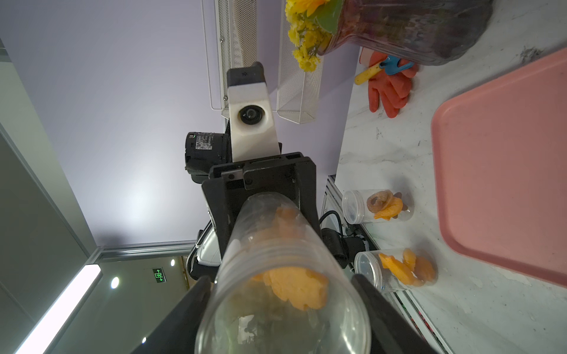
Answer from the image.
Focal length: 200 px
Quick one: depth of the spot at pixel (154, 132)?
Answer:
64.0 cm
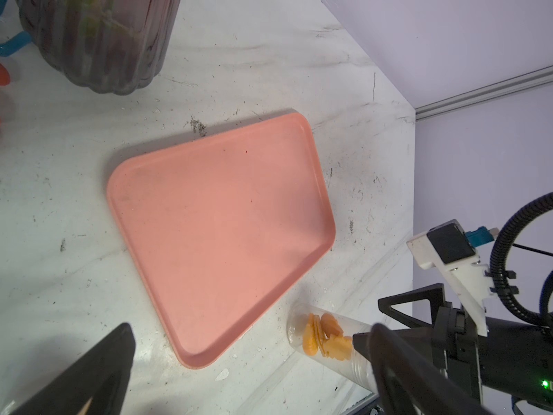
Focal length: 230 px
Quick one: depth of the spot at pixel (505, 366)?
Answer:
21.5 cm
